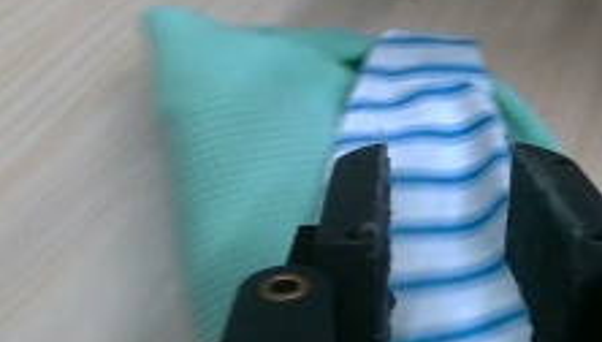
[request] Give an estimate of the distance between pixel x=294, y=294 and the cloth at pixel x=231, y=128. (Unit: cm)
[reply] 8.9 cm
[request] Give an estimate of the distance between pixel x=42, y=33 and pixel x=432, y=204. (Unit: cm)
[reply] 14.6 cm
[request] Give an estimate of the distance between pixel x=337, y=215 and pixel x=52, y=226. (Unit: cm)
[reply] 12.2 cm
[request] Give an estimate of the distance between pixel x=570, y=237 and pixel x=123, y=256. (Unit: cm)
[reply] 13.4 cm
[request] Check whether the distance from the camera to the cloth at pixel x=231, y=128 exceeds 8.8 cm. True or false?
[reply] true
